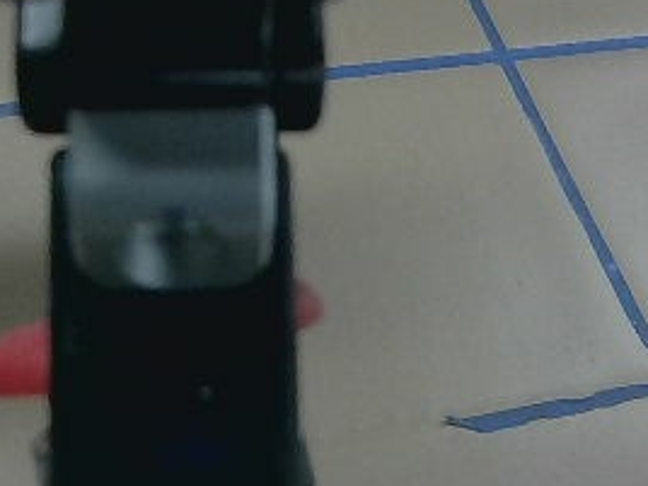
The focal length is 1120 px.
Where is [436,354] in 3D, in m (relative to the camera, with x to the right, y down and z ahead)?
(0.061, 0.060, 0.617)

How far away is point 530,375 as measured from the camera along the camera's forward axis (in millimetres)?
623

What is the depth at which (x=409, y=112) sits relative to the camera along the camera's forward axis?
2.313ft

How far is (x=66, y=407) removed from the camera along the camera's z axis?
0.587 feet

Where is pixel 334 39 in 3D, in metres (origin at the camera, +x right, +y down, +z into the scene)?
(0.007, -0.131, 0.724)

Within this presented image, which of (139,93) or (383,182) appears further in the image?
(383,182)

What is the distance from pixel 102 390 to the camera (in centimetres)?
17.5

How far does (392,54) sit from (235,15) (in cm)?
59.1

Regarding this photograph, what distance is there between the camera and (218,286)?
6.65 inches

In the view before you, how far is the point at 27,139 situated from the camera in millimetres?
633

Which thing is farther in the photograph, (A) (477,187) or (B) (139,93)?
(A) (477,187)

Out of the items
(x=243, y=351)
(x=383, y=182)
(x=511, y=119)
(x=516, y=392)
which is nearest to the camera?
(x=243, y=351)

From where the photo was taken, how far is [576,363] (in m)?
0.633

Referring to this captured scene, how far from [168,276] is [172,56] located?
0.113ft

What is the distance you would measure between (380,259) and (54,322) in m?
0.472

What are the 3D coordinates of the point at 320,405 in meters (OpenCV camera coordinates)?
(-0.002, 0.084, 0.586)

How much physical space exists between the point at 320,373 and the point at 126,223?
17.35 inches

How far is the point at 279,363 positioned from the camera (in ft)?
0.600

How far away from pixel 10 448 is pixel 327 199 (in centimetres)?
23.0

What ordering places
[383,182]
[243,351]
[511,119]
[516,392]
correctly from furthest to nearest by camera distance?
1. [511,119]
2. [383,182]
3. [516,392]
4. [243,351]

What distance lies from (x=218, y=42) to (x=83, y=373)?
0.190 feet

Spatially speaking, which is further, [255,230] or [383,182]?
[383,182]

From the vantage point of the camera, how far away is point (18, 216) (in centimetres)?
60.5
